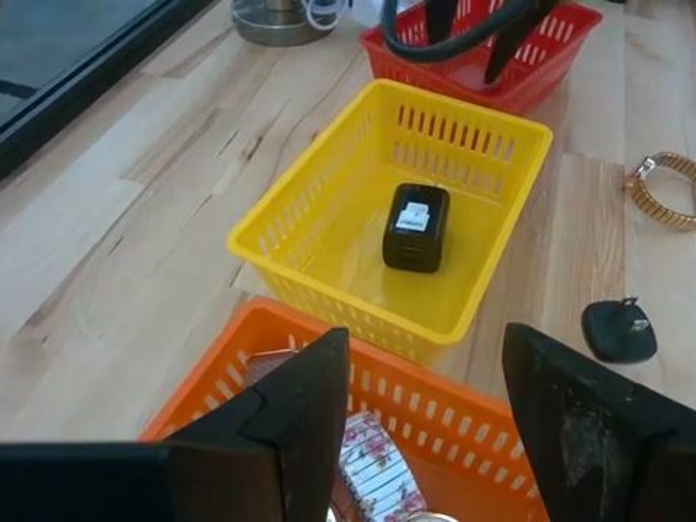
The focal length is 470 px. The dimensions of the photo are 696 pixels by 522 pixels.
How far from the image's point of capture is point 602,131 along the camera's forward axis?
33.7 cm

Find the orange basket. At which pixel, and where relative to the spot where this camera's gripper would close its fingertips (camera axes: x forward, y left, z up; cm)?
(400, 399), offset (7.4, -0.1, -3.4)

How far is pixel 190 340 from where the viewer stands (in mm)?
251

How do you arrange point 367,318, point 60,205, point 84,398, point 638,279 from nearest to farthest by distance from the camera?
point 367,318, point 84,398, point 638,279, point 60,205

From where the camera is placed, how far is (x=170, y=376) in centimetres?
23.9

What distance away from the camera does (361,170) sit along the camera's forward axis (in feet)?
0.977

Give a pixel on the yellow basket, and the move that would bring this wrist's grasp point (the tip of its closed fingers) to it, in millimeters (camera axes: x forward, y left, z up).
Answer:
(300, 218), offset (149, 45, 43)

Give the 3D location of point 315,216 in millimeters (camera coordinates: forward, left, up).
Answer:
(269, 18, 25)

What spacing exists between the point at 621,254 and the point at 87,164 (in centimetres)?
35.7

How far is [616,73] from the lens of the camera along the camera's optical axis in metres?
0.383

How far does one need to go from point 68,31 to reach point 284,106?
8.198 ft

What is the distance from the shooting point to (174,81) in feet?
1.314

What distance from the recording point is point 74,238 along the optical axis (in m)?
0.300

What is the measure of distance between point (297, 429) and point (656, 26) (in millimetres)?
537

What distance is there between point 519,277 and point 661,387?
0.293ft

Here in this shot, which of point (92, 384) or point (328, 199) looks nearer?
point (92, 384)

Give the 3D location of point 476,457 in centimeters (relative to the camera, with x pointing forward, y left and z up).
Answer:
(18.0, -5.1, -7.7)

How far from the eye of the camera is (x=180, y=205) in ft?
1.023

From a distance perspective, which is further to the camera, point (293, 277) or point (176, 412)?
point (293, 277)
